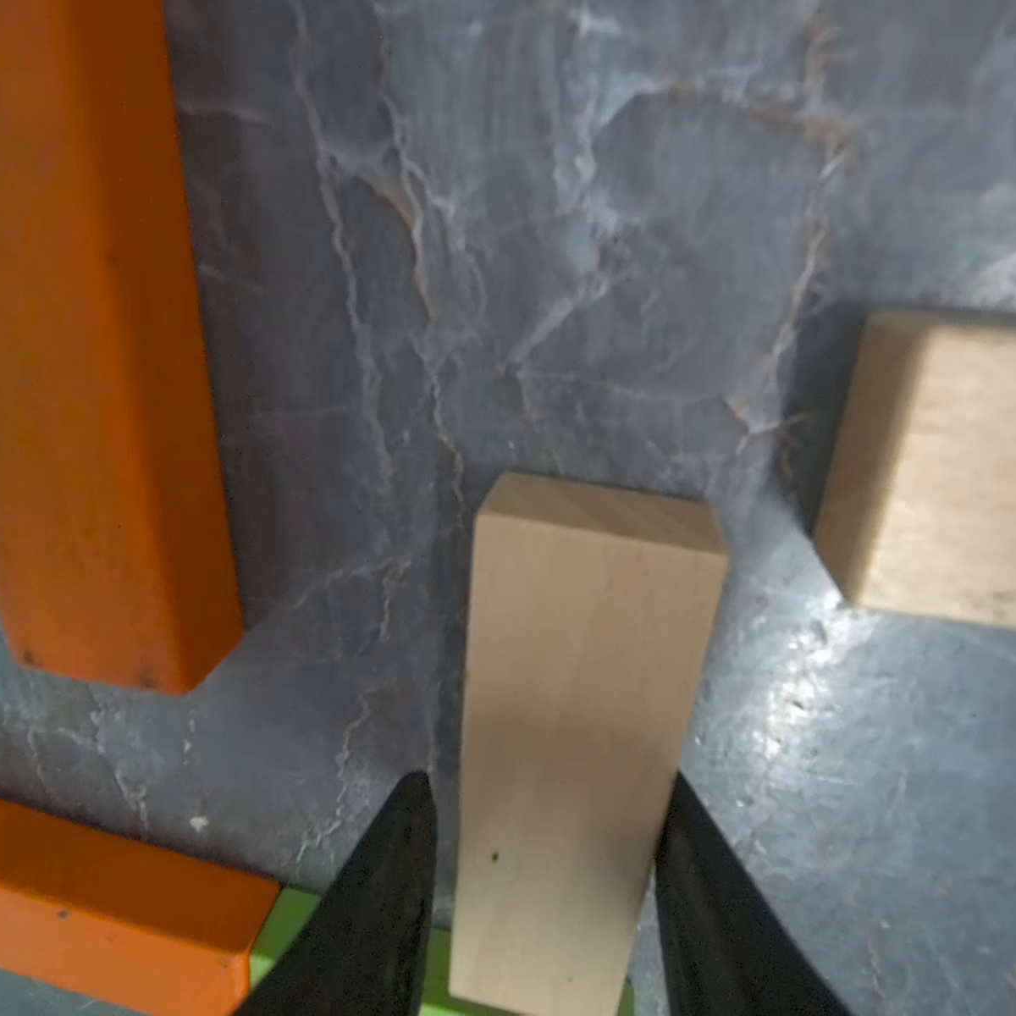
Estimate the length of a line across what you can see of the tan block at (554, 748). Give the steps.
Real size ~ 2.9 cm
Opposite edges: (461, 733), (676, 769)
Apparent size = sqrt((676 - 461)**2 + (769 - 733)**2) = 218 px
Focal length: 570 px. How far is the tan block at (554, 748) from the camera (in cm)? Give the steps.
Distance from the camera = focal length * real size / apparent size = 570 * 2.9 / 218 = 7.6 cm
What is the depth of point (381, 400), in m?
0.09
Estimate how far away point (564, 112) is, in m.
0.07
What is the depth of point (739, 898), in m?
0.07
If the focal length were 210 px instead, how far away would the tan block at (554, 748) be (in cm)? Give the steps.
Distance from the camera = focal length * real size / apparent size = 210 * 2.9 / 218 = 2.8 cm
